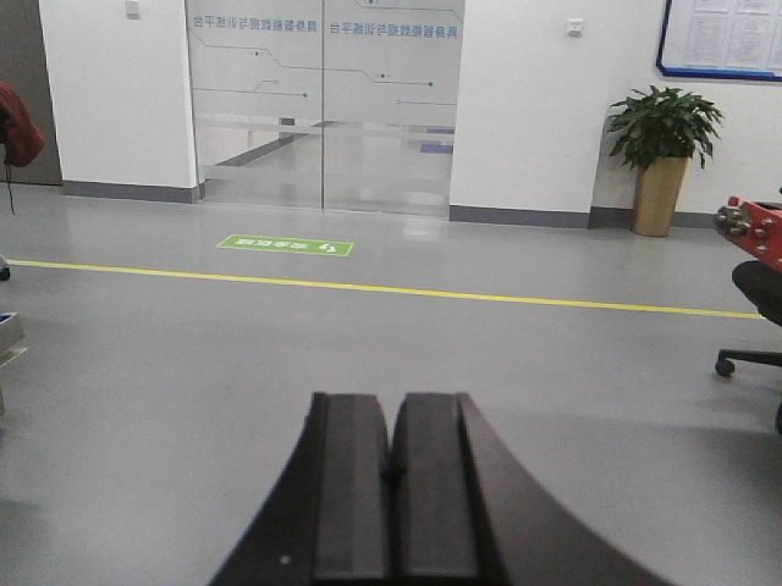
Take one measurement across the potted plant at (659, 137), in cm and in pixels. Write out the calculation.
True size ≈ 88.7 cm
Endpoints: (633, 224), (675, 88)
Size in the image = √((675 − 633)² + (224 − 88)²) = 142 px
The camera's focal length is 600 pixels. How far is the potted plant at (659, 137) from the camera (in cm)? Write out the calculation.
Distance from the camera = focal length × true size / size in the image = 600 × 88.7 / 142 = 374.8 cm
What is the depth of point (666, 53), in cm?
398.3
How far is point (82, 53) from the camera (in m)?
4.059
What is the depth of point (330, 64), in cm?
400.6
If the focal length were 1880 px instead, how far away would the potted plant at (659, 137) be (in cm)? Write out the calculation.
Distance from the camera = focal length × true size / size in the image = 1880 × 88.7 / 142 = 1174.3 cm
